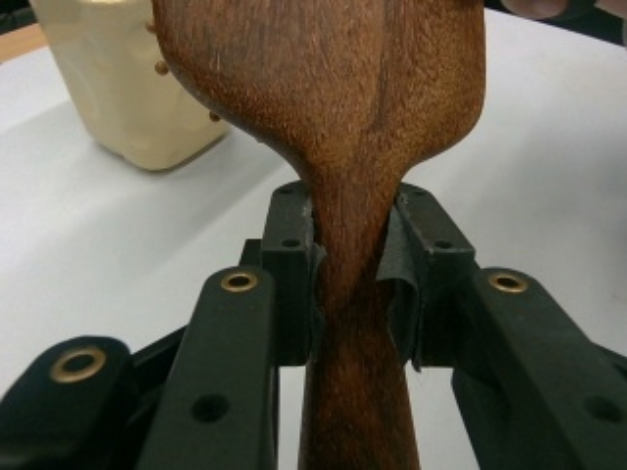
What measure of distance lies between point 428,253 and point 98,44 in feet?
0.698

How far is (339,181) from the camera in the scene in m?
0.092

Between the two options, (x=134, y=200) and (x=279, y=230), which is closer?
(x=279, y=230)

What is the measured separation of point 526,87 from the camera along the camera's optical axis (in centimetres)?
37.0

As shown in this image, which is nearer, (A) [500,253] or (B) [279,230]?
(B) [279,230]

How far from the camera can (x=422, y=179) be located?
0.289 metres

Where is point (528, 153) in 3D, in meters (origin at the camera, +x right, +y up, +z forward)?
(0.159, 0.060, 0.311)

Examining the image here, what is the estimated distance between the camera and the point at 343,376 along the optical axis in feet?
0.277

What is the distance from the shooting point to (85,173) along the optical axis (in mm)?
282

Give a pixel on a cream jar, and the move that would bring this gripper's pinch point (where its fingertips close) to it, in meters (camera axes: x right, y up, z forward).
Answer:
(126,83), offset (-0.111, 0.083, 0.116)

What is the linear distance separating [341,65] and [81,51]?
196mm

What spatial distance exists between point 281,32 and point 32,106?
32.1 centimetres

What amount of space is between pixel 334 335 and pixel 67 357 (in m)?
0.048

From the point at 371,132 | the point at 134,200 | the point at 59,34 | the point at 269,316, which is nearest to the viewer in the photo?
the point at 269,316

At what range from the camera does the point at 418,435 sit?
0.603 ft

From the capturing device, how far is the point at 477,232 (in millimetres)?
260

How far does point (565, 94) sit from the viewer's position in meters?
0.362

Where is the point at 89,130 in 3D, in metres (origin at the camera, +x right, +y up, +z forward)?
(-0.149, 0.070, 0.283)
